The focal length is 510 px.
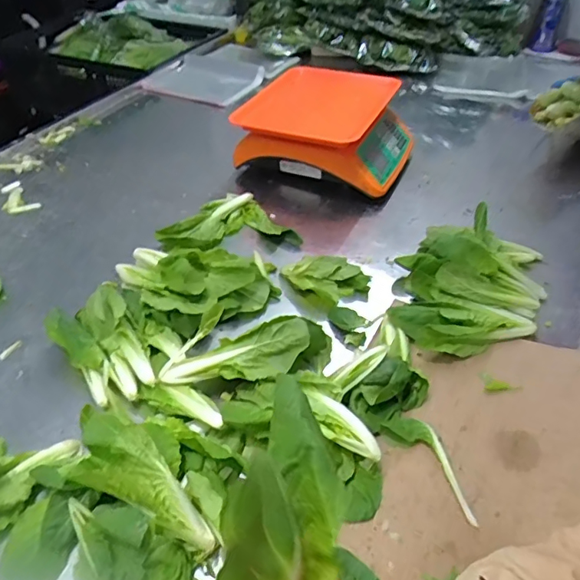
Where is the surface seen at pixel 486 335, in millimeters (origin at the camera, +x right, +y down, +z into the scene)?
(240, 56, 625)

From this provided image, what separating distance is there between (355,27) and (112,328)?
100.9 cm

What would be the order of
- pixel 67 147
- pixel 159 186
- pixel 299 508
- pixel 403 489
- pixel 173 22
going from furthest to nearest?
pixel 173 22
pixel 67 147
pixel 159 186
pixel 403 489
pixel 299 508

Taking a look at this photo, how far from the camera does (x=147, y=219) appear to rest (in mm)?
837

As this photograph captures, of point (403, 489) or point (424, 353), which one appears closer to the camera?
point (403, 489)

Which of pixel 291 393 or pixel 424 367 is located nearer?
pixel 291 393

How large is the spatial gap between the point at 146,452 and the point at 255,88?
979mm

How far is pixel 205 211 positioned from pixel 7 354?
350 millimetres

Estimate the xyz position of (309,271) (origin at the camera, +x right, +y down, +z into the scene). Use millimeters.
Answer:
(27, -25, 708)

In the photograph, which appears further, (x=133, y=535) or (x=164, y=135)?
(x=164, y=135)

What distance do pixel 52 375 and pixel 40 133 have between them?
62.2 cm

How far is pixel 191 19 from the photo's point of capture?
146.6 cm

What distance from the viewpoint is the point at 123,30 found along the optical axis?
4.662 ft

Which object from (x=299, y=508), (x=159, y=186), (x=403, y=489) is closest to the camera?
(x=299, y=508)

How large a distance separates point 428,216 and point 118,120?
2.268ft

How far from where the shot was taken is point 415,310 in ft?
2.112

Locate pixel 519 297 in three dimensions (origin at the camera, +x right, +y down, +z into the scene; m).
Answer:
(0.296, 0.009, 0.662)

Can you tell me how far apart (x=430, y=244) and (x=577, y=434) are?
323mm

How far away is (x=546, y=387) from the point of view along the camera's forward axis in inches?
22.86

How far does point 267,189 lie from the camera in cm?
93.3

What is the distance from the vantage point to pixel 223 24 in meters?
1.467

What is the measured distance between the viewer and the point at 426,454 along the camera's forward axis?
20.57 inches

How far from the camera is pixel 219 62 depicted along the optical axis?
128.1 cm
